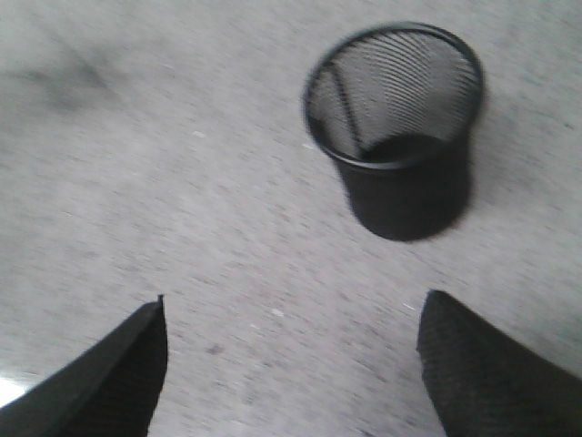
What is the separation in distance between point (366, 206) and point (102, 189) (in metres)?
0.244

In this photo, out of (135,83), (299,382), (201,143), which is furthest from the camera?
(135,83)

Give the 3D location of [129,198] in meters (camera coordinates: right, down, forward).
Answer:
(-0.138, -0.009, 0.375)

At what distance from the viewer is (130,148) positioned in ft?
1.319

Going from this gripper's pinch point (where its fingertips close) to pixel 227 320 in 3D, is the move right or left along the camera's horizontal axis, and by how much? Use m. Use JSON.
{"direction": "left", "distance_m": 0.045}

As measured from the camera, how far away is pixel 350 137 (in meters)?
0.295

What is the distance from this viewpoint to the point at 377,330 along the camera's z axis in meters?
0.268

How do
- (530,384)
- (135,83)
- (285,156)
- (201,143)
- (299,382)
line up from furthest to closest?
(135,83)
(201,143)
(285,156)
(299,382)
(530,384)

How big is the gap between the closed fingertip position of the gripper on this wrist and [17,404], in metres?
0.064

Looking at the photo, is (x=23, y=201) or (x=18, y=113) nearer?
(x=23, y=201)

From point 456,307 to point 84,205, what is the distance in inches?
14.14

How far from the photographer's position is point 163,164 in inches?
15.04

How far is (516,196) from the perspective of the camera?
0.281 meters

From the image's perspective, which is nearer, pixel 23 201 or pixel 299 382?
pixel 299 382

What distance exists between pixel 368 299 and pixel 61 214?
0.276 meters

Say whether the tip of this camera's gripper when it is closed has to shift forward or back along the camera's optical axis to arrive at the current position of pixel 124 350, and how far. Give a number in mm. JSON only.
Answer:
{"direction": "back", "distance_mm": 29}

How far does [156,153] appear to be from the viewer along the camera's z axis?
0.390 metres

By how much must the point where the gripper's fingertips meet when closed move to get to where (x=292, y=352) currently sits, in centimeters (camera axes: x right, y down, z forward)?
(-0.2, 5.7, 16.0)

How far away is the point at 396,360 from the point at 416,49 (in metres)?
0.176

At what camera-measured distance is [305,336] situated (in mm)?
279

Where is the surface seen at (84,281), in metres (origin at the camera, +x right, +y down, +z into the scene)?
(-0.164, 0.056, 0.349)

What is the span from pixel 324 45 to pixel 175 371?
0.286 metres

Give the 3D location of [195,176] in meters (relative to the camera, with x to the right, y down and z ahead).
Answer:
(-0.081, -0.027, 0.366)

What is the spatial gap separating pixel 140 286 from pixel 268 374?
123 mm

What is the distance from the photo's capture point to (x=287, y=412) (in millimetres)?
262

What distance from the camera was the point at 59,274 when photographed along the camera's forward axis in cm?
35.9

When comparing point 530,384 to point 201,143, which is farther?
point 201,143
